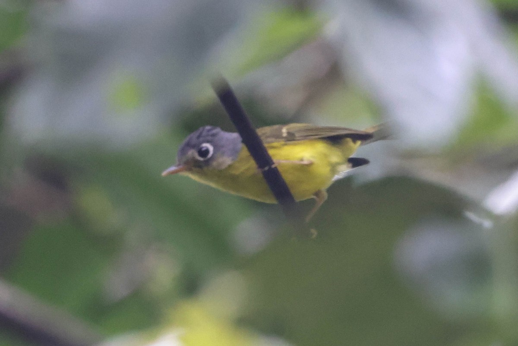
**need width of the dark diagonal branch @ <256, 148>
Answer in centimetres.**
0.6

